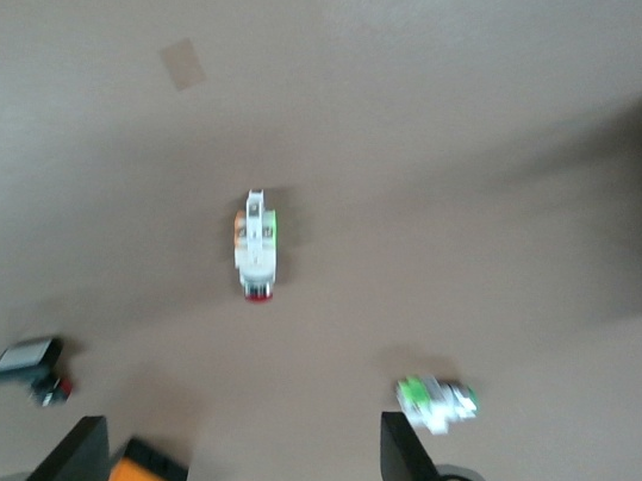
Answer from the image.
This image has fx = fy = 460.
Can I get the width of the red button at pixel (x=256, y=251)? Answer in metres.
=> 0.030 m or so.
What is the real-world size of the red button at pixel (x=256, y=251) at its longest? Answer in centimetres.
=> It measures roughly 8.4 cm.
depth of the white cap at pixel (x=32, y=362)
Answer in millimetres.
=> Maybe 379 mm.
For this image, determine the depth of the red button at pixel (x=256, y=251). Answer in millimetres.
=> The depth is 334 mm.
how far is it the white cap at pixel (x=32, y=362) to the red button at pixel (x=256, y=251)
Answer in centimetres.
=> About 21.3 cm apart.
